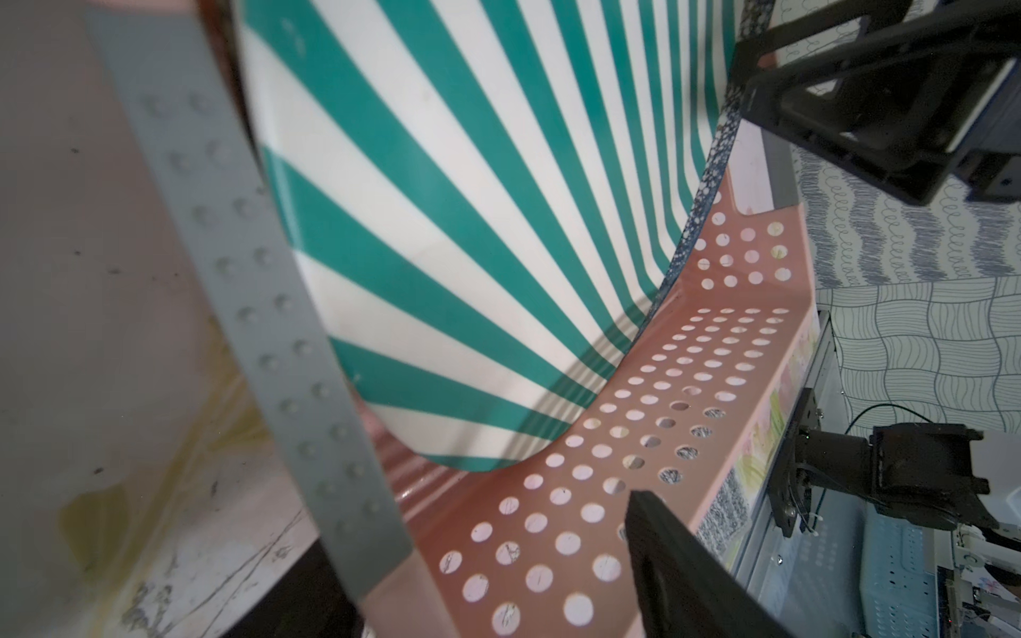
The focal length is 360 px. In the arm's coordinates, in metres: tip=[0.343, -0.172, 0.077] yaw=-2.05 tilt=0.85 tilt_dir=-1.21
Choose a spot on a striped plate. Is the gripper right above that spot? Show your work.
Striped plate: pixel (484, 140)
Spot straight below the gripper: (412, 462)
Gap right in the image: about -0.011 m (measured in the arm's xy plane; from this camera angle, the point appears right of the landing spot)
Gap up in the image: about 0.091 m
Image right, in the arm's axes = (cos(yaw), sin(yaw)) = (cos(-2.05), sin(-2.05)) = (-0.461, -0.887)
Image up, in the arm's axes = (-sin(yaw), cos(yaw)) = (0.887, -0.461)
Move = gap right * image right + gap up * image up = -0.011 * (-0.461, -0.887) + 0.091 * (0.887, -0.461) = (0.086, -0.032) m
Target = tip + move = (0.343, -0.172) + (0.086, -0.032) = (0.429, -0.204) m
Length of the move = sqrt(0.086^2 + (-0.032)^2) = 0.092 m
Lined up (within 0.02 m)? 0.092 >= 0.02, so no
